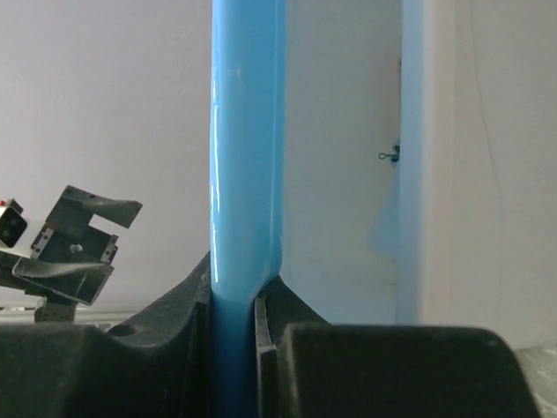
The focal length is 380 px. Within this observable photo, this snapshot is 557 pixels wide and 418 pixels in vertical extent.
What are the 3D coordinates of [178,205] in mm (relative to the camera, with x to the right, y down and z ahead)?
(-245, -10, 922)

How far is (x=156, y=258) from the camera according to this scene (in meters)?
0.99

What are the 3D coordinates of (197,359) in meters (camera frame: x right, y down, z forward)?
(-0.018, 0.033, 0.084)

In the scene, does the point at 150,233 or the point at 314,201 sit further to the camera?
the point at 150,233

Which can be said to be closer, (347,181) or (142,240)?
(347,181)

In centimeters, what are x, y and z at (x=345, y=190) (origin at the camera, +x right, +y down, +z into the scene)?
(5.9, -1.7, 34.6)

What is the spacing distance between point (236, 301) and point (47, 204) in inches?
35.05

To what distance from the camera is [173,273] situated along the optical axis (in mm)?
1038

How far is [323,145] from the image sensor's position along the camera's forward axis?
341 millimetres

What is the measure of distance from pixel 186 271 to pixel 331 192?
78.7 centimetres

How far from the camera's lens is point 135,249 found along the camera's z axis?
95.9cm

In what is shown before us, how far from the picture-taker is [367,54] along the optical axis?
35.7 cm

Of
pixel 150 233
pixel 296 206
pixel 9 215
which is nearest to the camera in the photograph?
pixel 296 206

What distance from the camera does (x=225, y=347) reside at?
0.10 m

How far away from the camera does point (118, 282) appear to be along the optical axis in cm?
100.0

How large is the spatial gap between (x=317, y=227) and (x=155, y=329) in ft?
0.90

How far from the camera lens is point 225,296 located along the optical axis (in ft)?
0.32

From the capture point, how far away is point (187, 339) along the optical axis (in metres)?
0.07

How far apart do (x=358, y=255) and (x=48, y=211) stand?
2.519 ft

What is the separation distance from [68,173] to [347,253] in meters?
0.70

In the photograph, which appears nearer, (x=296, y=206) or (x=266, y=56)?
(x=266, y=56)

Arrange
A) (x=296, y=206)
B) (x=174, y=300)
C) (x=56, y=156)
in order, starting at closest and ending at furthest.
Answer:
(x=174, y=300) < (x=296, y=206) < (x=56, y=156)

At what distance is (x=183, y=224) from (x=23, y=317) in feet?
1.58
